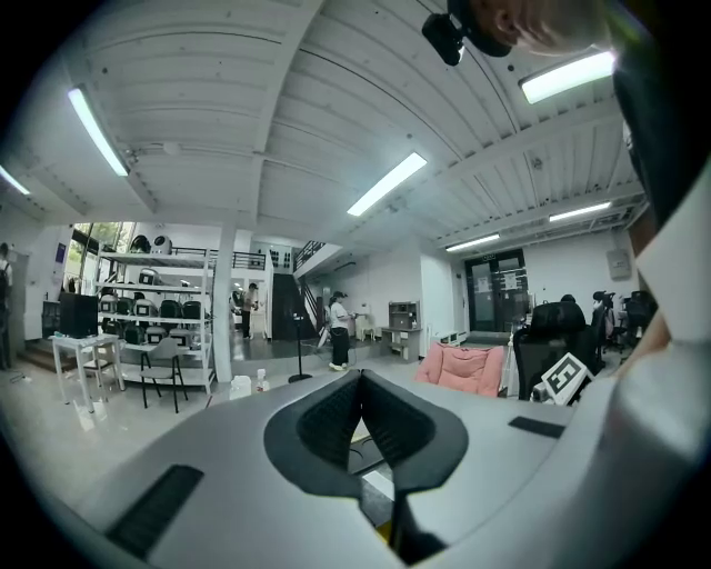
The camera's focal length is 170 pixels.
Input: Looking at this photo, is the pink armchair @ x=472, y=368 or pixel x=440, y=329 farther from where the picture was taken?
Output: pixel x=440, y=329
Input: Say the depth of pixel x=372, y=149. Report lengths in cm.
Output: 160.7 centimetres
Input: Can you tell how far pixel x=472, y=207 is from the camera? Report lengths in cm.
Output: 260.5 centimetres
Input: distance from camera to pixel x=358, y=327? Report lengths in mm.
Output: 4818 millimetres
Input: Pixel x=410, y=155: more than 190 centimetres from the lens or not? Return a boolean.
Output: false
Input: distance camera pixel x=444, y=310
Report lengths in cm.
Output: 414.7 centimetres
